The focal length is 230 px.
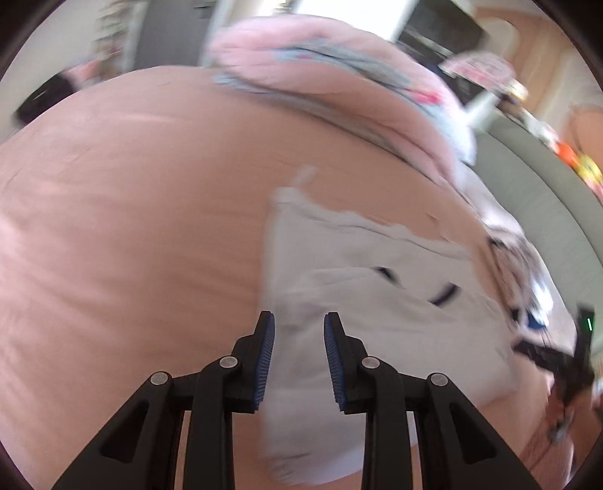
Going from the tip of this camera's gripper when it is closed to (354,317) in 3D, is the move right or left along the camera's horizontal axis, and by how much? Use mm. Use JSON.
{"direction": "right", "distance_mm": 50}

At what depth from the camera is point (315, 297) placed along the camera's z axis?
0.194 m

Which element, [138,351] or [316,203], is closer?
[138,351]

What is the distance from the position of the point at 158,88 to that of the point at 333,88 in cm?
48.3

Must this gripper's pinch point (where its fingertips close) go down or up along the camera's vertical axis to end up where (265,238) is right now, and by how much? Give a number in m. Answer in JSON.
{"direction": "up", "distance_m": 0.054}

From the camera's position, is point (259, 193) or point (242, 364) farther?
point (259, 193)

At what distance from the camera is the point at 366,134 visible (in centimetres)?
60.3

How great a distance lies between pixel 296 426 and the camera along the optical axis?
0.410 ft

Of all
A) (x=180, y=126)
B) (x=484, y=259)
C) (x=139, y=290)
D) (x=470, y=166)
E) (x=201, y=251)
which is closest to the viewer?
(x=139, y=290)

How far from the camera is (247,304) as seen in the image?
17.5 cm

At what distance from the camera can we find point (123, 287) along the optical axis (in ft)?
0.463

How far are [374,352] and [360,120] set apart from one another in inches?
24.66

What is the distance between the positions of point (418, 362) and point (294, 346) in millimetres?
131

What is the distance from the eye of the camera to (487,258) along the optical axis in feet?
1.410

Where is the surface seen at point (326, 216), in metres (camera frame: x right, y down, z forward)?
(0.035, -0.049, 0.276)

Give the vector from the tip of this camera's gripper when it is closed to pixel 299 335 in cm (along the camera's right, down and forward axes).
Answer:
(0.1, 2.4, 3.7)

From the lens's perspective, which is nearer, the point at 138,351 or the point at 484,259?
the point at 138,351

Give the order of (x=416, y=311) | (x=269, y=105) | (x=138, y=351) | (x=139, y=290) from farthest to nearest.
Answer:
(x=269, y=105) → (x=416, y=311) → (x=139, y=290) → (x=138, y=351)

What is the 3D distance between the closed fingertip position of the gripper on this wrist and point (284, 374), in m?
0.050

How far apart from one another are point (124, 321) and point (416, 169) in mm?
787

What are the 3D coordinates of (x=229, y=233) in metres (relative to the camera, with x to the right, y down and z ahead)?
(-0.065, -0.023, 0.214)

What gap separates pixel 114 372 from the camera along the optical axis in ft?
0.336

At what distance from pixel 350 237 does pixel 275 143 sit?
237 millimetres

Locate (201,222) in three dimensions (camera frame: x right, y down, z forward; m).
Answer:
(-0.094, -0.034, 0.210)

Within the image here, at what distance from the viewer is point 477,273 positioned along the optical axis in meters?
0.374

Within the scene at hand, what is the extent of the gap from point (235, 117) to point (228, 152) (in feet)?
0.573

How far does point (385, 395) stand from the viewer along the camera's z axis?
0.060 meters
